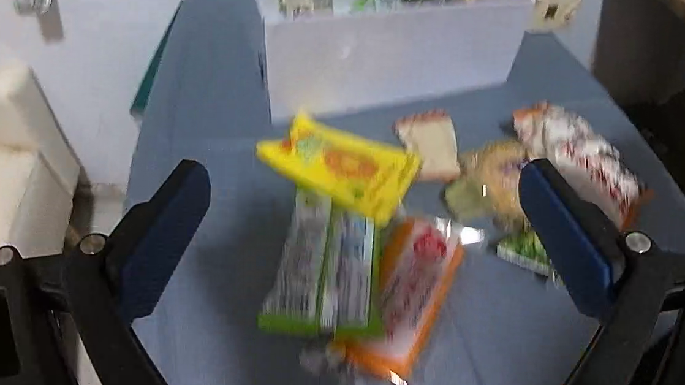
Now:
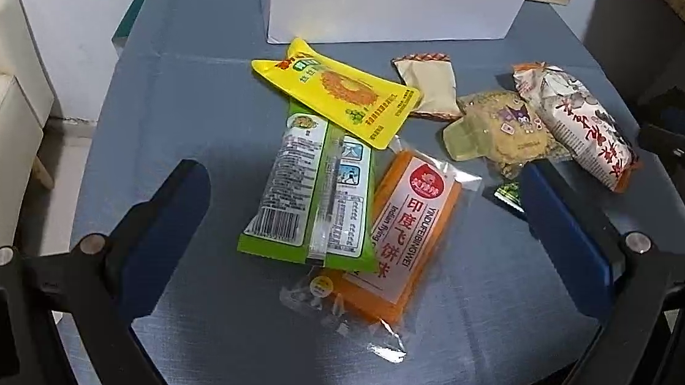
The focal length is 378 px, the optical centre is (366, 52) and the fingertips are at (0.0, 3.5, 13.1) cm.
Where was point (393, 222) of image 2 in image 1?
[399, 290]
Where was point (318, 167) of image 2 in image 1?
[325, 246]
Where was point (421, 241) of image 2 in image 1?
[426, 303]
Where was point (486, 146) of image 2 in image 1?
[488, 204]
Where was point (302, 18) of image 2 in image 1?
[302, 93]
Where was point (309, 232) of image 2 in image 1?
[320, 307]
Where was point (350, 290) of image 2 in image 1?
[362, 352]
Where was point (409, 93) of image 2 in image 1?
[410, 160]
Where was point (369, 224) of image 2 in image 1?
[376, 294]
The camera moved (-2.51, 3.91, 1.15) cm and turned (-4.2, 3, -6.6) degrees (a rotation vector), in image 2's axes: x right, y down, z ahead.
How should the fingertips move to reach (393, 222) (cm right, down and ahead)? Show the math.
Match in image 1: (399, 290)
Lens distortion: significant, but it mostly cancels in the depth
Without the rotation = (399, 290) rotated by (4.2, -3, 6.6) degrees = (353, 254)
Parallax in x = 353 - 393 = -40 px
Pixels from centre = 353 - 366 = -13 px
Depth = (focal length * move right - pixels from centre * move ahead) / parallax = (378 * (-2.51) - (-13) * 1.15) / (-40) = (-948.78 - (-14.95)) / (-40) = -933.83 / (-40) = 23.3 cm
Right of the camera ≈ 1.8 cm
Down from the camera ≈ 11.3 cm
From the fingertips = (right, down, depth) - fingertips = (1.8, 11.3, 23.3) - (0.0, 3.5, 13.1) = (1.8, 7.8, 10.2) cm
If I closed now, would that point be between the fingertips? no
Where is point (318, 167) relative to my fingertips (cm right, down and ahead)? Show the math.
Match in image 1: (325, 246)
Lens distortion: too large to triangulate
Depth ≈ 23.5 cm
Right of the camera ≈ -3.1 cm
Down from the camera ≈ 7.4 cm
From the fingertips = (right, down, depth) - fingertips = (-3.1, 7.4, 23.5) - (0.0, 3.5, 13.1) = (-3.1, 3.9, 10.4) cm
If I closed now, would that point be between the fingertips? no
